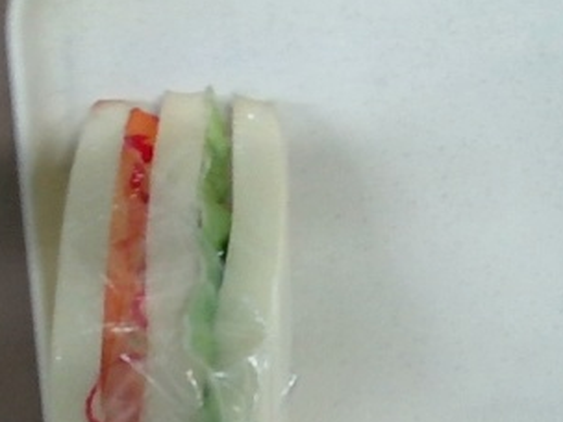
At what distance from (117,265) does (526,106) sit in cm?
12.2

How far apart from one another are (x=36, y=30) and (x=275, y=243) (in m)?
0.100

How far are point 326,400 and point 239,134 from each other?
9.3 centimetres

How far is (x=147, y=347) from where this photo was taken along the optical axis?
12.7 cm

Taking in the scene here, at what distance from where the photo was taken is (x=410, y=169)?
0.659 ft

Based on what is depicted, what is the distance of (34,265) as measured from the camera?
202 mm

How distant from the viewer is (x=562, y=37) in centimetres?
19.6

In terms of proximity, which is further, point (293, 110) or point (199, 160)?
point (293, 110)

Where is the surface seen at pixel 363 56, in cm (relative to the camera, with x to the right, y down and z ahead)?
(2.2, -4.0, 19.7)

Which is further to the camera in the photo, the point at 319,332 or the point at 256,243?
the point at 319,332

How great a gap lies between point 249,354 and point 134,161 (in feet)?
0.154

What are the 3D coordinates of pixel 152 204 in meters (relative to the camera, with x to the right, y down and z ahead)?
(-0.025, -0.001, 0.141)

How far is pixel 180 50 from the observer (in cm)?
19.6

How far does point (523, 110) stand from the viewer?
0.652 ft

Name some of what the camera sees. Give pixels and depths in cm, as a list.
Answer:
- sandwich [169,378]: 12.4 cm

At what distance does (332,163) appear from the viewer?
0.200 meters

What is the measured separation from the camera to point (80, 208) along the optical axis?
0.143 metres
